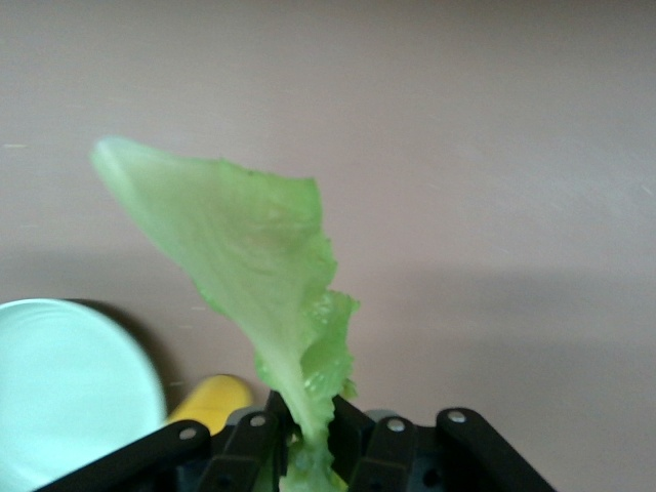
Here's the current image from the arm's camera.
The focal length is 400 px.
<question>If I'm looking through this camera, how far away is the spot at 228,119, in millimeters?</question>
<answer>Depth: 330 mm.</answer>
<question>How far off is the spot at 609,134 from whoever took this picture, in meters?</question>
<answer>Its depth is about 0.318 m.</answer>
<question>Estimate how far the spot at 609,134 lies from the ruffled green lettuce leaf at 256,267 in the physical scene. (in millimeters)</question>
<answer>Roughly 333 mm in a straight line.</answer>
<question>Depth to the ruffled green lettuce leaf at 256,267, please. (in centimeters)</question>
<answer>Looks like 11.8 cm.</answer>
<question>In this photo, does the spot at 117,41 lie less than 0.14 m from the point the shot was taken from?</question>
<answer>no</answer>
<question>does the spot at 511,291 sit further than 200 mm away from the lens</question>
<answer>yes</answer>
